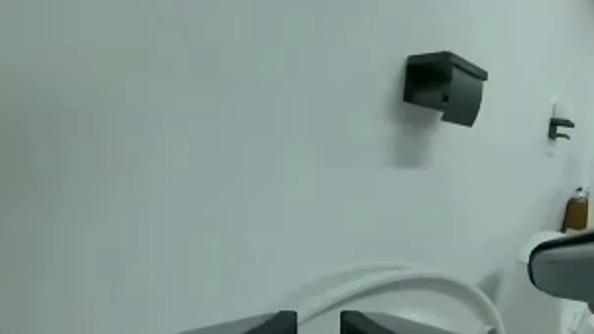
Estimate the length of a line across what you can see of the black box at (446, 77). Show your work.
Actual size ≈ 11.4 cm
Edges: (432, 109), (457, 55)
Apparent size = sqrt((457 - 432)^2 + (109 - 55)^2) = 60 px
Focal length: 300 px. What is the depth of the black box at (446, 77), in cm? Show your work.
Distance from the camera = focal length * actual size / apparent size = 300 * 11.4 / 60 = 57.0 cm
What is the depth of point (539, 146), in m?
1.16
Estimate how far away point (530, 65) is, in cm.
98.7
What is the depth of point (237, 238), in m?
0.45
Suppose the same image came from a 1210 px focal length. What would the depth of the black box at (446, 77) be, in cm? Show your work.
Distance from the camera = focal length * actual size / apparent size = 1210 * 11.4 / 60 = 229.9 cm
